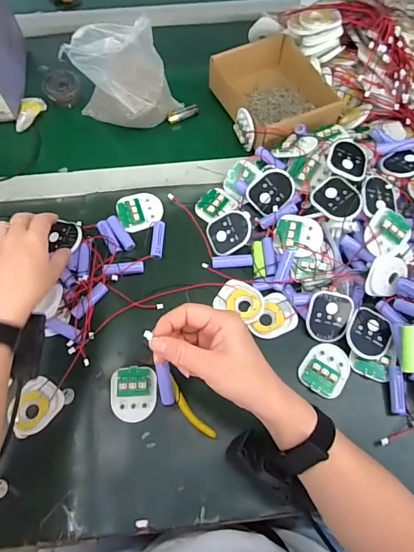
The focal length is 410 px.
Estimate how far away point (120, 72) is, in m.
0.52
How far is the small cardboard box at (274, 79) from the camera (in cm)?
61.3
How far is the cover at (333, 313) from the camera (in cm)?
48.2
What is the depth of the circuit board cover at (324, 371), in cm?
46.6
